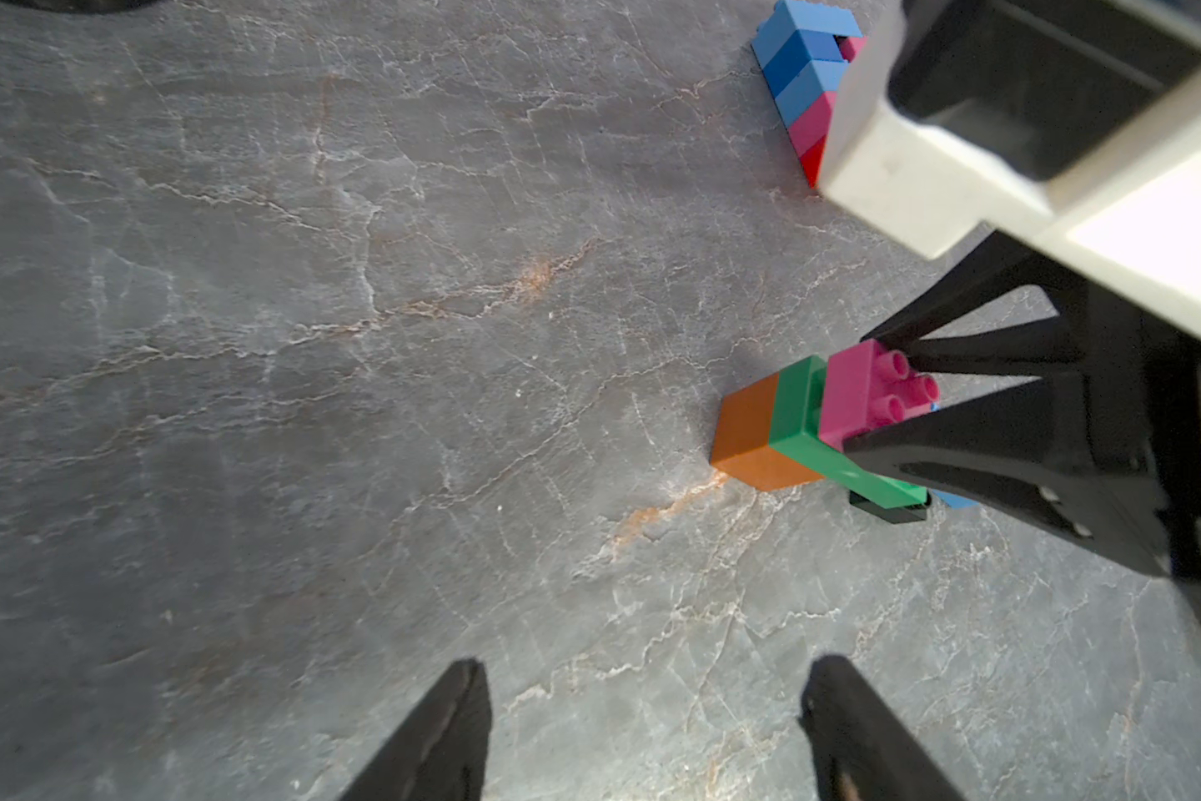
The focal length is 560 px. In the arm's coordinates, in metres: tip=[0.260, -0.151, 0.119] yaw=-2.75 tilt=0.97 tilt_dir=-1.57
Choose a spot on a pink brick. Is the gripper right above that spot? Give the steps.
Pink brick: pixel (879, 393)
Going straight down, the gripper lands at: (478, 658)
Offset right in the image ≈ 0.097 m
Offset up in the image ≈ 0.072 m
Image right, in the arm's axes = (cos(yaw), sin(yaw)) = (cos(-2.75), sin(-2.75)) = (-0.924, -0.382)
Image up, in the arm's axes = (-sin(yaw), cos(yaw)) = (0.382, -0.924)
Move = offset right · image right + offset up · image up = 0.097 · (-0.924, -0.382) + 0.072 · (0.382, -0.924) = (-0.062, -0.104) m
Goal = tip + move = (0.260, -0.151) + (-0.062, -0.104) = (0.198, -0.255) m
Length of the move = √((-0.062)² + (-0.104)²) = 0.121 m
Lined up (within 0.02 m)? 0.121 ≥ 0.02, so no
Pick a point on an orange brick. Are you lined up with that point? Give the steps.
Orange brick: pixel (741, 452)
Going straight down, the gripper lands at: (478, 658)
Offset right in the image ≈ 0.093 m
Offset up in the image ≈ 0.070 m
Image right, in the arm's axes = (cos(yaw), sin(yaw)) = (cos(-2.75), sin(-2.75)) = (-0.924, -0.382)
Image up, in the arm's axes = (-sin(yaw), cos(yaw)) = (0.382, -0.924)
Move = offset right · image right + offset up · image up = 0.093 · (-0.924, -0.382) + 0.070 · (0.382, -0.924) = (-0.059, -0.100) m
Goal = tip + move = (0.260, -0.151) + (-0.059, -0.100) = (0.201, -0.251) m
Length of the move = √((-0.059)² + (-0.100)²) = 0.116 m
Lined up (within 0.02 m)? 0.116 ≥ 0.02, so no
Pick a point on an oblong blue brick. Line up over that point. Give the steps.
Oblong blue brick: pixel (807, 46)
Going straight down, the gripper lands at: (478, 658)
Offset right in the image ≈ 0.145 m
Offset up in the image ≈ 0.293 m
Image right, in the arm's axes = (cos(yaw), sin(yaw)) = (cos(-2.75), sin(-2.75)) = (-0.924, -0.382)
Image up, in the arm's axes = (-sin(yaw), cos(yaw)) = (0.382, -0.924)
Move = offset right · image right + offset up · image up = 0.145 · (-0.924, -0.382) + 0.293 · (0.382, -0.924) = (-0.022, -0.326) m
Goal = tip + move = (0.260, -0.151) + (-0.022, -0.326) = (0.238, -0.477) m
Length of the move = √((-0.022)² + (-0.326)²) = 0.327 m
Already lined up (within 0.02 m)? 0.327 ≥ 0.02, so no
